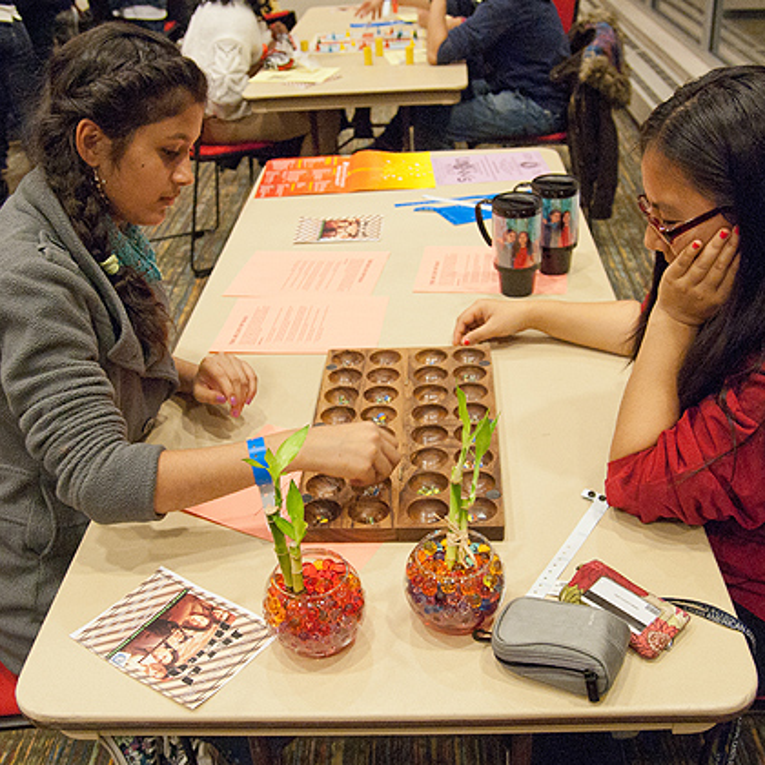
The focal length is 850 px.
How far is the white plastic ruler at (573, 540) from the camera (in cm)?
103.4
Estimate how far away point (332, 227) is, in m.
1.96
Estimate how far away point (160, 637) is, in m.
0.94
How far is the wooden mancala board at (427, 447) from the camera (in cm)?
119.1
